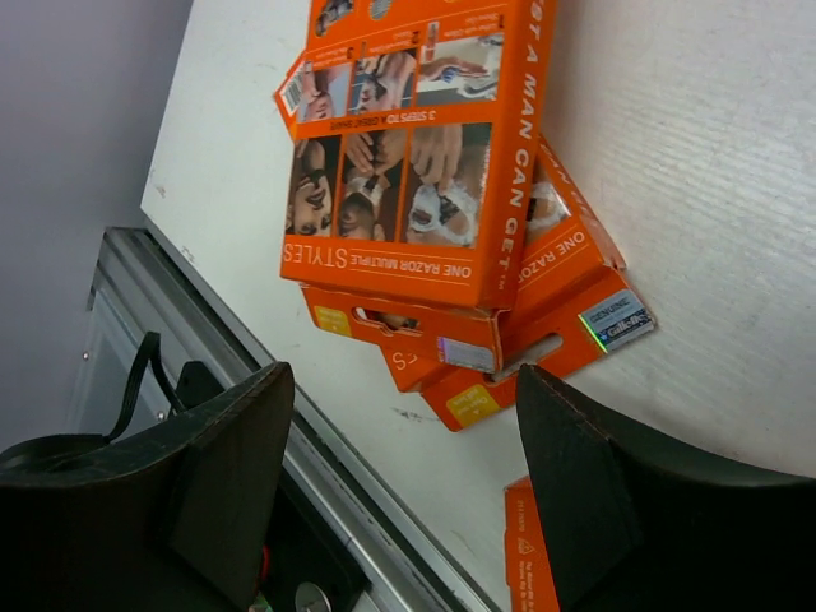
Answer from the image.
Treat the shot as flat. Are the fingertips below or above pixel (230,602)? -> above
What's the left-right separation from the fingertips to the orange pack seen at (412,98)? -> 0.2 inches to the right
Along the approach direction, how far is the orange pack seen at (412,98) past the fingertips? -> 3.3 inches
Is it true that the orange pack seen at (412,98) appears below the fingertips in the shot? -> no
